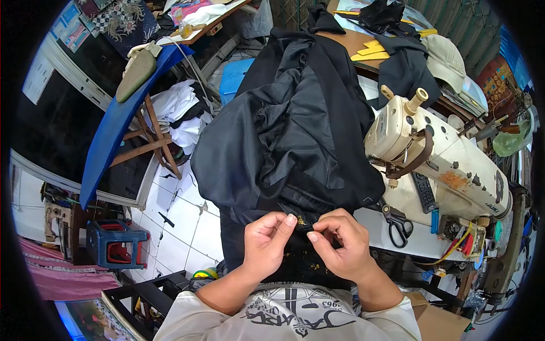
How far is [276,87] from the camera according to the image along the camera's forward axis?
365 millimetres

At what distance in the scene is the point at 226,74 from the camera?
848 mm

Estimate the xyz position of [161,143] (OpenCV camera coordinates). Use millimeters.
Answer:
(-715, -170, 887)

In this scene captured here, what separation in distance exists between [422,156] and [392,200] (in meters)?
0.254

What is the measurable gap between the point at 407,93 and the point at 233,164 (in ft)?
1.578

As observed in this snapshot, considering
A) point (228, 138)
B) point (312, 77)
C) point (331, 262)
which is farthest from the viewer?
point (312, 77)

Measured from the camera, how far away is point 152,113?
2.402 feet

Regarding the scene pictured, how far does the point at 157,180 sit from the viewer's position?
4.215 ft

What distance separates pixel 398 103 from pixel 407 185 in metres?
0.274

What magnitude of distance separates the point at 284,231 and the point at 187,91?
1.050 m

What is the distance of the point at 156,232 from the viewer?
1.163m

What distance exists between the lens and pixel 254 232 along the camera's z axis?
9.16 inches

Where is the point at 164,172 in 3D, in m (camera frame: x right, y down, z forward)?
(-1.002, 0.008, 1.303)

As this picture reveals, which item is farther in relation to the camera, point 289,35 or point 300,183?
point 289,35

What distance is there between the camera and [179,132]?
0.950 meters

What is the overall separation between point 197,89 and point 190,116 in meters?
0.184

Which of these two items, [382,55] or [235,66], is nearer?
[382,55]

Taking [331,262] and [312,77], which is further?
[312,77]

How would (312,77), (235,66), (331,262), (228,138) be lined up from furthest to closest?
1. (235,66)
2. (312,77)
3. (228,138)
4. (331,262)

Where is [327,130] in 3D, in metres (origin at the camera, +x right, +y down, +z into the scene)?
(0.095, -0.079, 0.324)

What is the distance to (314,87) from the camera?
1.114 feet

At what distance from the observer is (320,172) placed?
25.8 cm

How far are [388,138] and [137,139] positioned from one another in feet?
5.377
